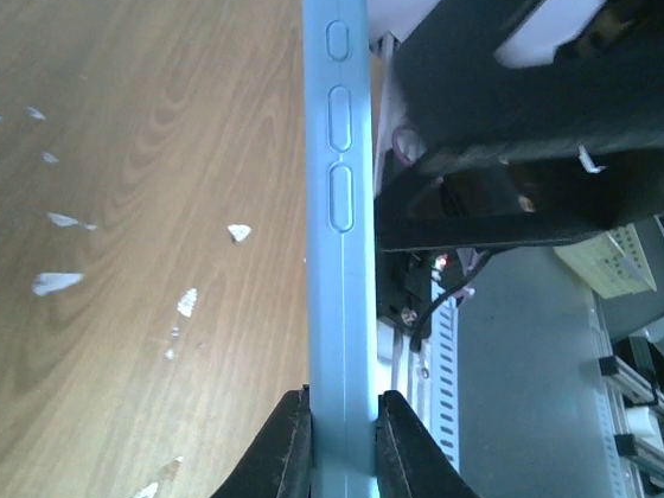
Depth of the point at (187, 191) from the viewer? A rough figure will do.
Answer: 31cm
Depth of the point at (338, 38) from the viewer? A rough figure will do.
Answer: 8cm
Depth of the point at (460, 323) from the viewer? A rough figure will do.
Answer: 48cm
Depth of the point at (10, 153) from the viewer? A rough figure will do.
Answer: 24cm
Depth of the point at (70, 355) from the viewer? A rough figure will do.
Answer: 22cm
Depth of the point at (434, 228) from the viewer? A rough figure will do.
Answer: 15cm
